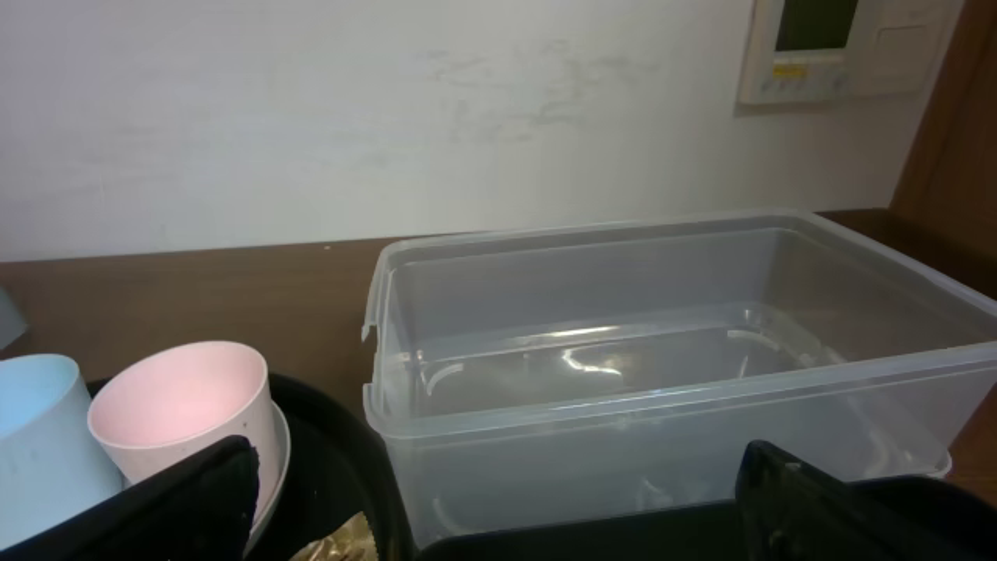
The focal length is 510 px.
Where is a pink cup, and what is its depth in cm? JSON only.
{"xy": [189, 398], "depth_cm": 26.7}
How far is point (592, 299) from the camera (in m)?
0.40
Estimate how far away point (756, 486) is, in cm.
8.8
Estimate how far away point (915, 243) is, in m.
0.59
